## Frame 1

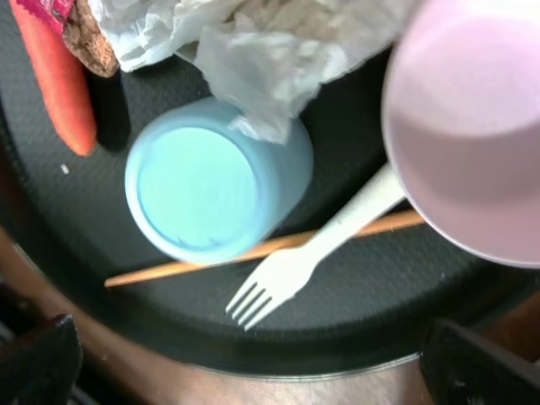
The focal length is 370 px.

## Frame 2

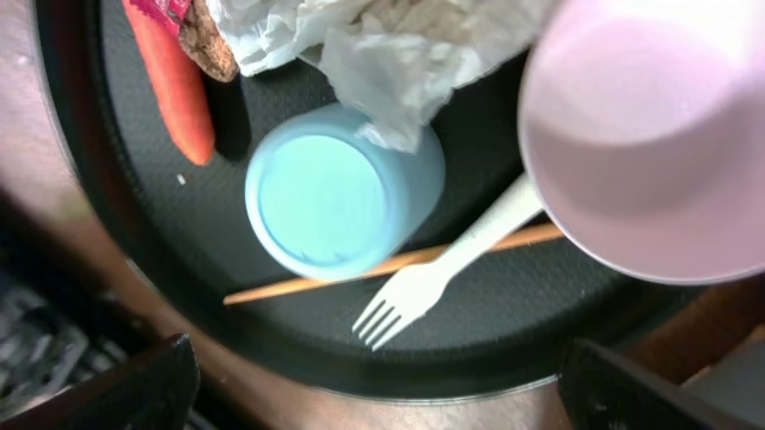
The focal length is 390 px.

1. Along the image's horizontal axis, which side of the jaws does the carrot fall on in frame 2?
left
